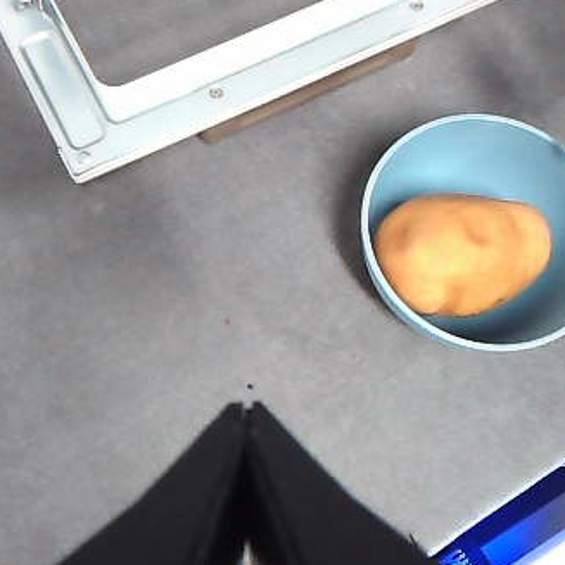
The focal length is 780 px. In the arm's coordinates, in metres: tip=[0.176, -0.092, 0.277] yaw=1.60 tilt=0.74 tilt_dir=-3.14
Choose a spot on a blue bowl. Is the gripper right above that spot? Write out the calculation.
Blue bowl: pixel (486, 156)
Where the gripper would land: (238, 545)
Offset right in the image ~ 0.130 m
Offset up in the image ~ 0.188 m
Image right, in the arm's axes = (cos(yaw), sin(yaw)) = (cos(1.60), sin(1.60)) = (-0.029, 1.000)
Image up, in the arm's axes = (-sin(yaw), cos(yaw)) = (-1.000, -0.029)
Move = offset right * image right + offset up * image up = 0.130 * (-0.029, 1.000) + 0.188 * (-1.000, -0.029) = (-0.192, 0.125) m
Target = tip + move = (0.176, -0.092) + (-0.192, 0.125) = (-0.016, 0.033) m
Distance to move = sqrt((-0.192)**2 + 0.125**2) = 0.229 m
Lined up (within 0.02 m)? 0.229 >= 0.02, so no
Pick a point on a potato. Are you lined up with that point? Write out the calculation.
Potato: pixel (457, 253)
Where the gripper would land: (238, 545)
Offset right in the image ~ 0.101 m
Offset up in the image ~ 0.123 m
Image right, in the arm's axes = (cos(yaw), sin(yaw)) = (cos(1.60), sin(1.60)) = (-0.029, 1.000)
Image up, in the arm's axes = (-sin(yaw), cos(yaw)) = (-1.000, -0.029)
Move = offset right * image right + offset up * image up = 0.101 * (-0.029, 1.000) + 0.123 * (-1.000, -0.029) = (-0.126, 0.097) m
Target = tip + move = (0.176, -0.092) + (-0.126, 0.097) = (0.050, 0.005) m
Distance to move = sqrt((-0.126)**2 + 0.097**2) = 0.159 m
Lined up (within 0.02 m)? 0.159 >= 0.02, so no
